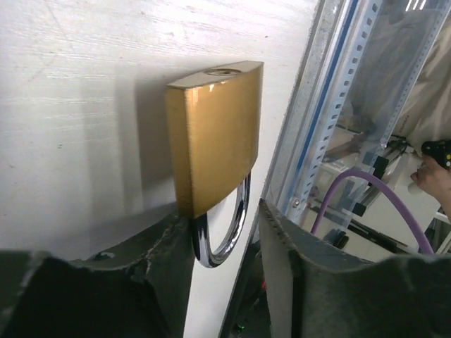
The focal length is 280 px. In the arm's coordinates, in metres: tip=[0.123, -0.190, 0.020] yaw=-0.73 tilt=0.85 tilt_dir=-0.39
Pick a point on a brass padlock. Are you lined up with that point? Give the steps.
Brass padlock: at (212, 103)
Spot straight below the gripper: (205, 192)
Error right in the picture ~ -0.018 m, ignoring height (the point only appears right of the landing spot because of the viewpoint)
Error up in the picture ~ 0.065 m
Picture right, in the arm's axes = (cos(yaw), sin(yaw)) = (cos(-0.73), sin(-0.73)) = (0.745, -0.667)
Picture up, in the arm's axes = (-sin(yaw), cos(yaw)) = (0.667, 0.745)
Move = error right * picture right + error up * picture up = -0.018 * (0.745, -0.667) + 0.065 * (0.667, 0.745) = (0.030, 0.060) m
Goal = tip + move = (0.123, -0.190) + (0.030, 0.060) = (0.153, -0.130) m
Length of the move = sqrt(0.030**2 + 0.060**2) = 0.067 m
Lined up (within 0.02 m)? 0.067 >= 0.02, so no
